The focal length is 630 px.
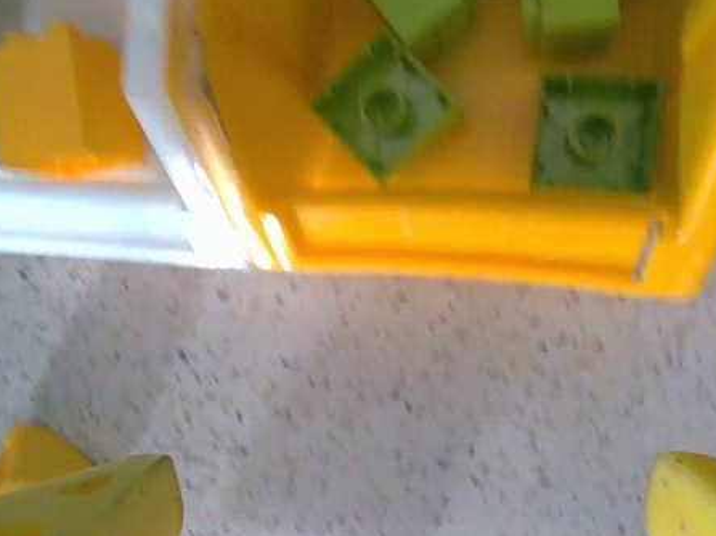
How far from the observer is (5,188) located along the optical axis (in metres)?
0.189

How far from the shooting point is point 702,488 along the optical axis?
2.95 inches

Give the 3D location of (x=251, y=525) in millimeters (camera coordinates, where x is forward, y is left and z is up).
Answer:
(222, 37, -89)

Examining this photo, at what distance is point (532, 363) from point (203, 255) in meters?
0.104

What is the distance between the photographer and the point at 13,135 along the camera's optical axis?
200 mm

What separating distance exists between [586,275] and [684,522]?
0.274ft

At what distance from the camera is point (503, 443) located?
19.6cm

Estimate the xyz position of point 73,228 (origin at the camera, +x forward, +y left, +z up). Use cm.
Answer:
(19.3, 8.5, 1.2)

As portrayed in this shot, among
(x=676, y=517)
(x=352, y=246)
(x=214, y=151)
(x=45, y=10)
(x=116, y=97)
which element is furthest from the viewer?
(x=45, y=10)

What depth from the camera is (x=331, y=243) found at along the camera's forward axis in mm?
169

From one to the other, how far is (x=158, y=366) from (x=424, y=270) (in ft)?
0.370

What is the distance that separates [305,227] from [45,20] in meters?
0.145

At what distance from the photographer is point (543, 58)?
178 millimetres

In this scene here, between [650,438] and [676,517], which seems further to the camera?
[650,438]

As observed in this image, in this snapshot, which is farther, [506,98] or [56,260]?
[56,260]

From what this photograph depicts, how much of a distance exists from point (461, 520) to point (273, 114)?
138 mm

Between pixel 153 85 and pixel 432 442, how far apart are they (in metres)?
0.134

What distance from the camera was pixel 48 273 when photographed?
24.1 centimetres

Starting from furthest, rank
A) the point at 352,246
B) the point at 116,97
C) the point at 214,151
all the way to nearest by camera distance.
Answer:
1. the point at 116,97
2. the point at 352,246
3. the point at 214,151

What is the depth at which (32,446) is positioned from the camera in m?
0.230

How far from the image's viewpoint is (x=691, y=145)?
12.9 centimetres

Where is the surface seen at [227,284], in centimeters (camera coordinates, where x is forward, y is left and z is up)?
(22.1, 4.5, -0.6)

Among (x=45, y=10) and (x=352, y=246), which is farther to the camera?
(x=45, y=10)
